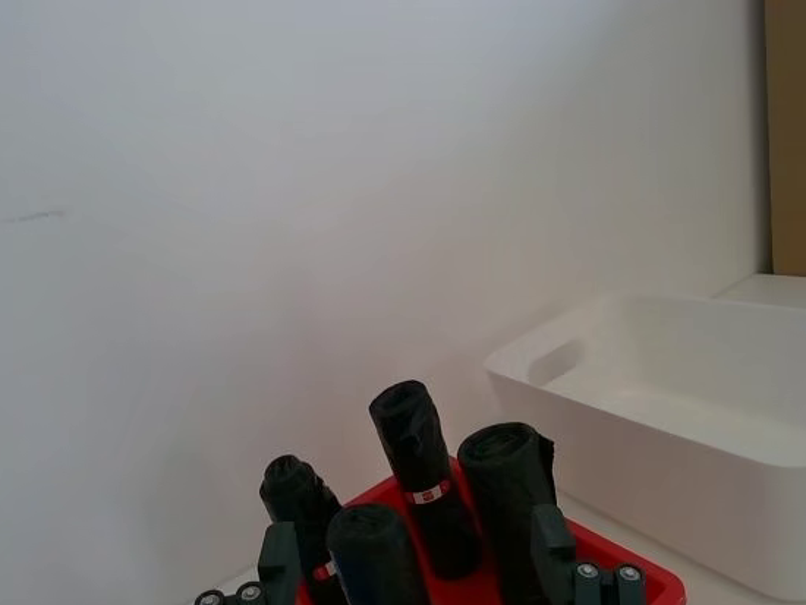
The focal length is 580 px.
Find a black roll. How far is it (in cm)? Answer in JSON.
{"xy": [406, 418], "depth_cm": 39.2}
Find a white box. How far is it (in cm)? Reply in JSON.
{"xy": [699, 416], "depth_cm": 54.7}
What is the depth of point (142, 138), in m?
0.43
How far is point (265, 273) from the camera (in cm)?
49.9
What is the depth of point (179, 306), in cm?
46.9
